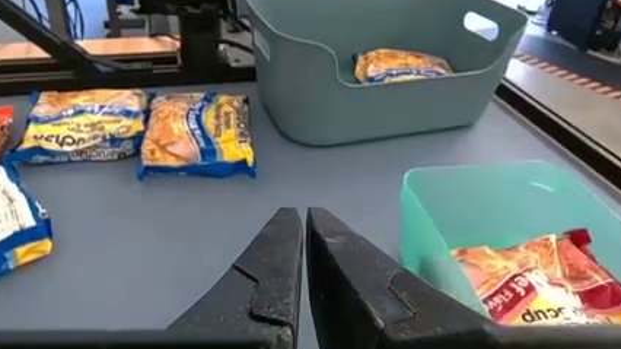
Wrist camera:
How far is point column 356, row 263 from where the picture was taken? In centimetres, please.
It's about 8.0 centimetres away.
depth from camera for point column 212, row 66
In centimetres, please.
The camera is 59.2 centimetres from point column 212, row 66.
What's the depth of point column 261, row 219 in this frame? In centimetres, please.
About 39.0 centimetres.
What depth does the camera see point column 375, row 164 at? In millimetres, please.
Roughly 469 millimetres from the viewpoint.
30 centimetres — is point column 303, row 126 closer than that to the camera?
no
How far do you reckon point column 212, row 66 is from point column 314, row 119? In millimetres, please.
They're about 202 millimetres apart.
